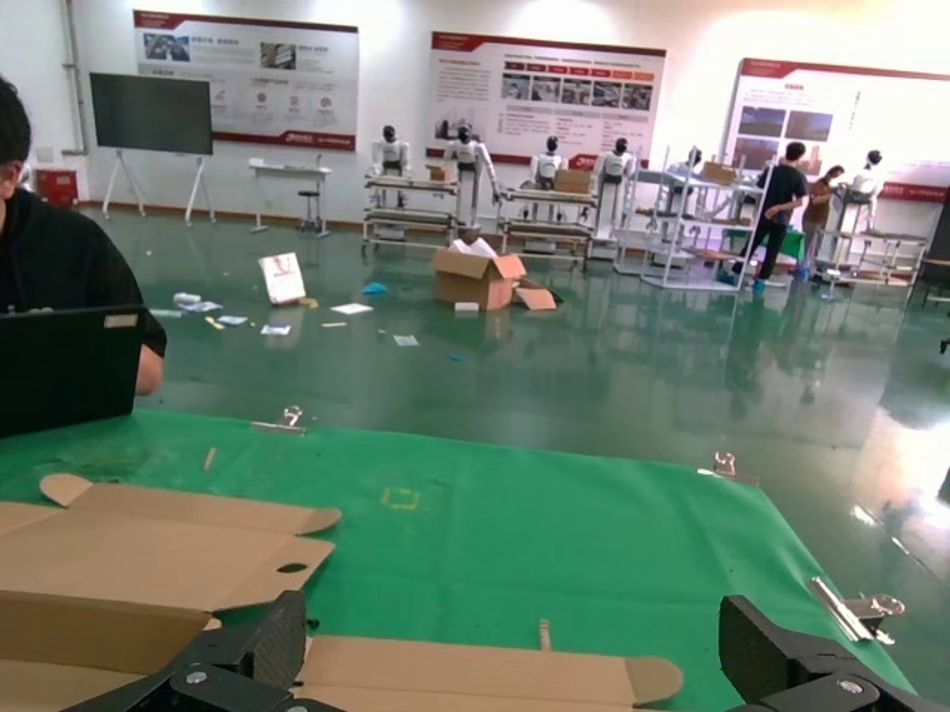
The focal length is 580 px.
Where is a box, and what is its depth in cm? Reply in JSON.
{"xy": [466, 278], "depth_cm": 429.5}
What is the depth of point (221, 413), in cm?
250.8
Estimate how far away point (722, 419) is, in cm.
290.8
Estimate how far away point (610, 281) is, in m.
5.762
